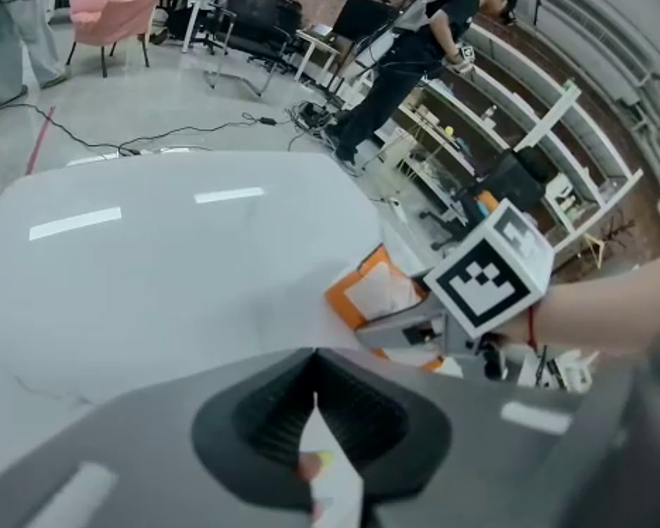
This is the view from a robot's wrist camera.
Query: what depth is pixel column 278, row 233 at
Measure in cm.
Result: 28.1
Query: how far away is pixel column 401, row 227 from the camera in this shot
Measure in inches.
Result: 59.5
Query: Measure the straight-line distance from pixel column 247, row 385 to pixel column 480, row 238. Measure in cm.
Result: 15.2
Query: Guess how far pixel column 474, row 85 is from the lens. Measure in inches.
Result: 71.7
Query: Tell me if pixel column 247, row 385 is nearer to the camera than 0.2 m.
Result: yep
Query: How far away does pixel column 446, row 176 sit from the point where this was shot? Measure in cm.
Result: 249.8
